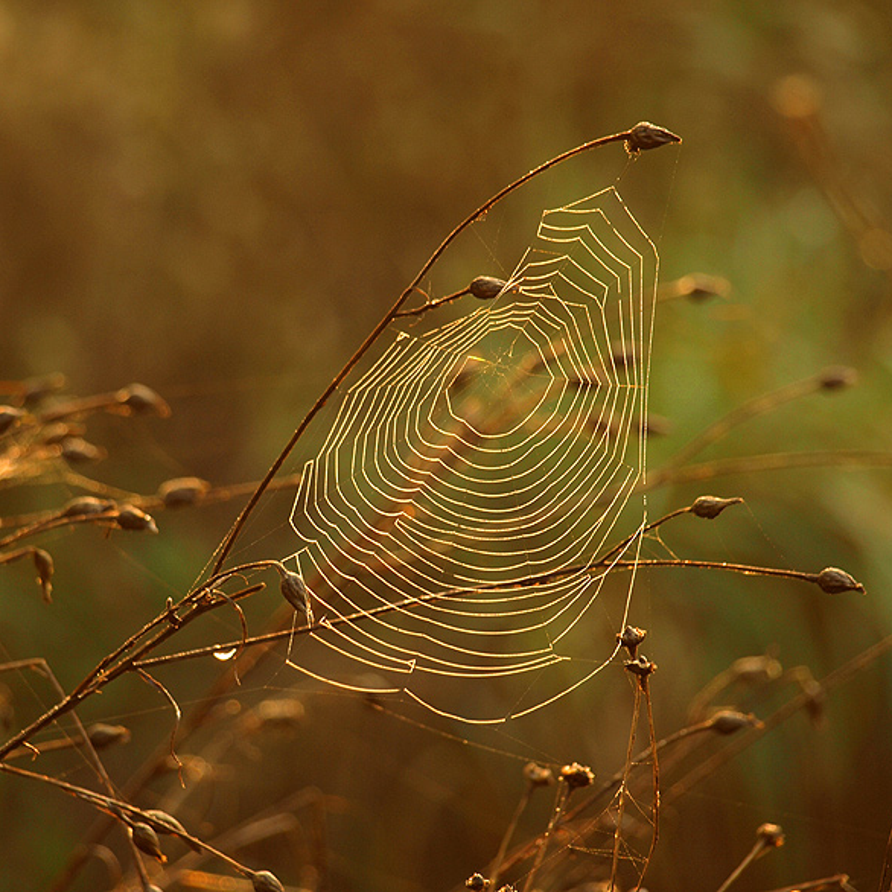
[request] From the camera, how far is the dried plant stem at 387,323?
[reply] roughly 0.525m
